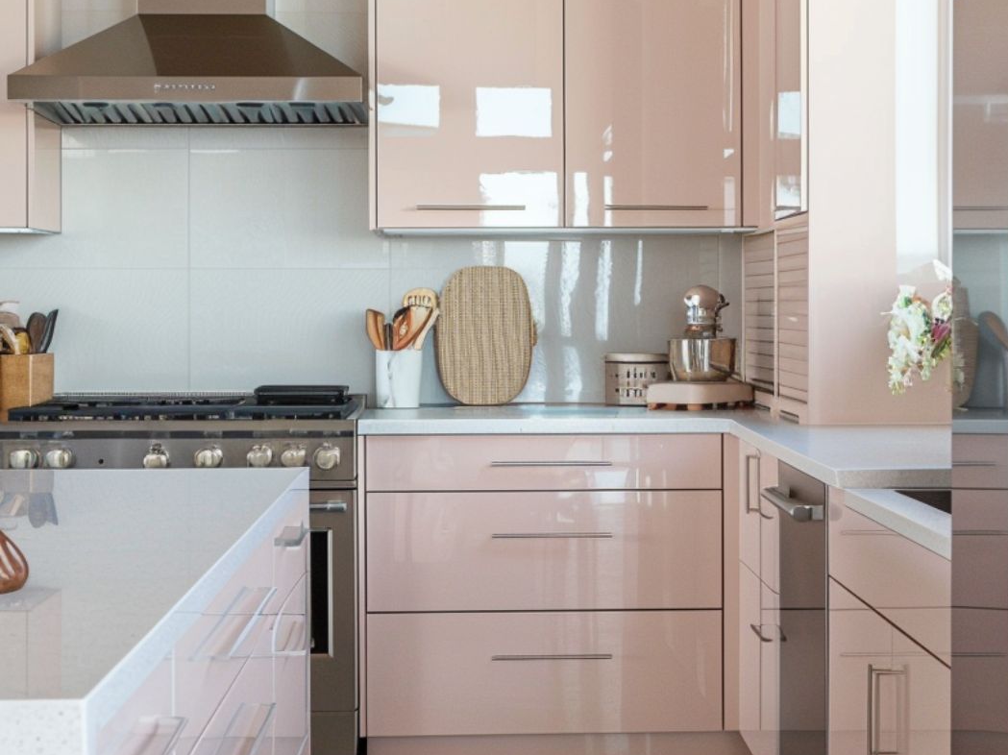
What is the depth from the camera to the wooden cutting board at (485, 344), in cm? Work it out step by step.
Edges: (485, 265), (485, 407)
Real size parallel to the image plane ≈ 39.7 cm
Size in the image = 407 - 265 = 142 px
Focal length ≈ 1440 px
Depth = focal length * real size / size in the image = 1440 * 39.7 / 142 = 402.6 cm
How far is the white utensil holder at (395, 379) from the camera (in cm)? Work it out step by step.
Edges: (398, 350), (398, 409)
Real size parallel to the image plane ≈ 16.0 cm
Size in the image = 409 - 350 = 59 px
Depth = focal length * real size / size in the image = 1440 * 16.0 / 59 = 390.5 cm
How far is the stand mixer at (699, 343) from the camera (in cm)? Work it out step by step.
Edges: (701, 286), (700, 410)
Real size parallel to the image plane ≈ 33.1 cm
Size in the image = sqrt((701 - 700)^2 + (410 - 286)^2) = 124 px
Depth = focal length * real size / size in the image = 1440 * 33.1 / 124 = 384.4 cm
